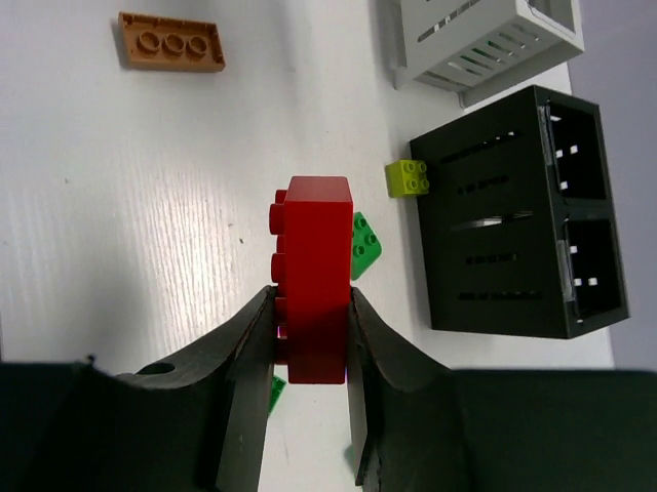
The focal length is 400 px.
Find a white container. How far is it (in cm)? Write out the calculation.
Position in the image: (473, 48)
Endpoints: (406, 53), (578, 53)
Apparent size = 578 - 406 = 172 px
Real size ≈ 15.1 cm
Depth = focal length · real size / apparent size = 400 · 15.1 / 172 = 35.1 cm
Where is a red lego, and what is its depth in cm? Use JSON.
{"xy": [311, 215], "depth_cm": 11.3}
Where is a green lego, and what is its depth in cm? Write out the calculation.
Position in the image: (404, 174)
Endpoints: (387, 181), (425, 175)
Apparent size = √((425 - 387)² + (181 - 175)²) = 38 px
Real size ≈ 3.7 cm
Depth = focal length · real size / apparent size = 400 · 3.7 / 38 = 38.9 cm
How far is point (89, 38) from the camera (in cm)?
25.1
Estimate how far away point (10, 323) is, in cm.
21.4
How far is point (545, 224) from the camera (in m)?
0.292
